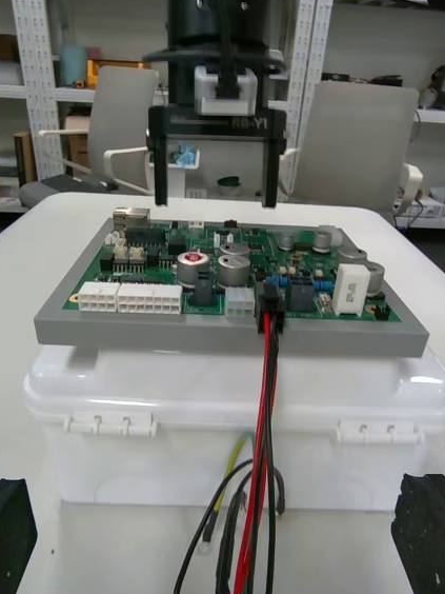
Query: Is the spot at pixel <3, 131> more in the foreground than the spot at pixel <136, 328>? (yes/no)
Result: No
Query: Any black plug in view? (yes/no)
Result: Yes
